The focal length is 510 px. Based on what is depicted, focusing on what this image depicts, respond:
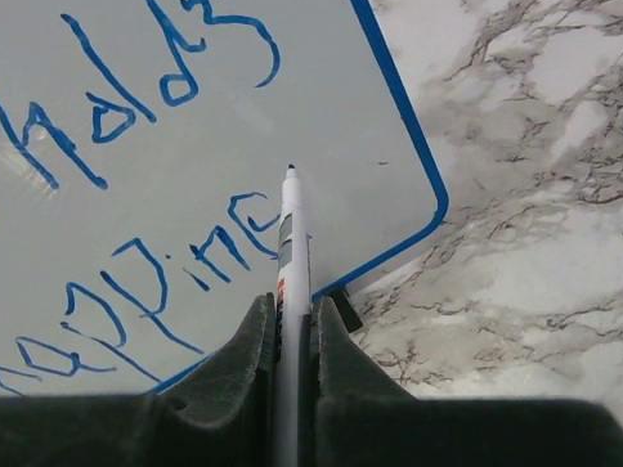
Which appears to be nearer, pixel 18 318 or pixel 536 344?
pixel 18 318

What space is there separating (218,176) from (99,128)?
0.153 feet

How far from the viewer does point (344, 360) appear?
9.7 centimetres

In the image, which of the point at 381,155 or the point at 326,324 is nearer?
the point at 326,324

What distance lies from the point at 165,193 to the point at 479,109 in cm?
19.5

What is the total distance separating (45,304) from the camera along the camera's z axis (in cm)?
22.0

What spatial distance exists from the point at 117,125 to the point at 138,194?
0.029 meters

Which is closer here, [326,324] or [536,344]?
[326,324]

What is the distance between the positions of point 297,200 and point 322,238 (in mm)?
62

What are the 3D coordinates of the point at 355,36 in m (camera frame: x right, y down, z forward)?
(0.016, -0.070, 0.180)

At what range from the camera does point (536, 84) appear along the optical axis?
0.963 feet

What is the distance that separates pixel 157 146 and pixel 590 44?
256 millimetres

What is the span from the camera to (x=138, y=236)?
0.208 m

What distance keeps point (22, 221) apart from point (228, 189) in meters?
0.078

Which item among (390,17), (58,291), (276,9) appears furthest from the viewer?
(390,17)

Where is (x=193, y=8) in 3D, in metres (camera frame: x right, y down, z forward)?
(-0.037, -0.071, 0.161)

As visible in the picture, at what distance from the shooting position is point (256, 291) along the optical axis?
24.5 centimetres

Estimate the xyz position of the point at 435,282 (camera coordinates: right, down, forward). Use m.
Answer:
(0.068, 0.027, 0.274)

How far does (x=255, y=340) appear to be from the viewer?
0.109m

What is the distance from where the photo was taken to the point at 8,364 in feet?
0.791

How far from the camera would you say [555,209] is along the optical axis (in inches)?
10.51

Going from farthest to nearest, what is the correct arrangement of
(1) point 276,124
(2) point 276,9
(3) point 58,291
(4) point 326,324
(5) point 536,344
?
(5) point 536,344, (3) point 58,291, (1) point 276,124, (2) point 276,9, (4) point 326,324

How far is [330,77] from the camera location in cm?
18.8
